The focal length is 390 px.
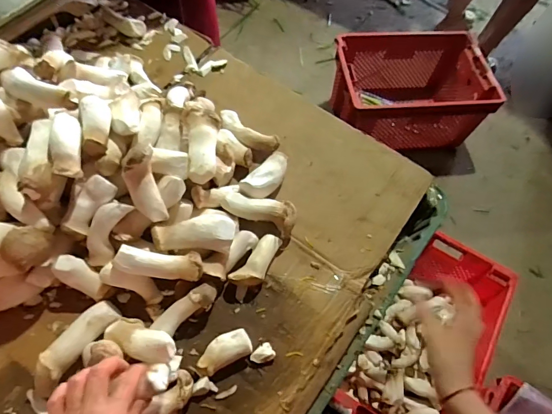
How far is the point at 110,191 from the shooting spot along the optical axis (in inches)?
20.29

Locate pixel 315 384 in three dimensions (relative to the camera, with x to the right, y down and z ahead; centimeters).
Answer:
(5.2, 23.4, 51.2)

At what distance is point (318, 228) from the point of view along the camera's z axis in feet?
2.040

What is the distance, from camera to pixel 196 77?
0.745 meters

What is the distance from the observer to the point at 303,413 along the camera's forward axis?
502mm

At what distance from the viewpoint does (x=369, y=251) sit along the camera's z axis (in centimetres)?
59.9

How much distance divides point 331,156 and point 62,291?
46.2cm

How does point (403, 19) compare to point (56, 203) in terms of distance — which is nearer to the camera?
point (56, 203)

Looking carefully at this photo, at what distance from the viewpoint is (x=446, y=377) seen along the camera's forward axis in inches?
18.05

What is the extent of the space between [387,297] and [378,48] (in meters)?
1.441

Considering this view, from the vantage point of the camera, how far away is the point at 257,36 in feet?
6.759

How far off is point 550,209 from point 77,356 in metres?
1.705

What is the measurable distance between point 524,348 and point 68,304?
152.3 centimetres

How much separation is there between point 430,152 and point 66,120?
5.190ft

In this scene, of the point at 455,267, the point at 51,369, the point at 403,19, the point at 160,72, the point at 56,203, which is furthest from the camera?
the point at 403,19

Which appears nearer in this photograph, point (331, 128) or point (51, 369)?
point (51, 369)

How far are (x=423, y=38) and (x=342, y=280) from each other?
4.910 feet

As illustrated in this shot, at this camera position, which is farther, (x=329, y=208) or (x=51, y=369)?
(x=329, y=208)

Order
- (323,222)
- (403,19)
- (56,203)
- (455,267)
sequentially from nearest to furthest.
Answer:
(56,203), (323,222), (455,267), (403,19)

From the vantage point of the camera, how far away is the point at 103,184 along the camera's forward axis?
509 millimetres

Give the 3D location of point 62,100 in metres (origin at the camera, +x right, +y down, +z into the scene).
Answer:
(-0.292, -0.145, 0.531)

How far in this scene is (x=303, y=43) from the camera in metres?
2.004

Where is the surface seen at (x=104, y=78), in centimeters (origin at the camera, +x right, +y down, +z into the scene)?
(-28.0, -21.1, 63.6)
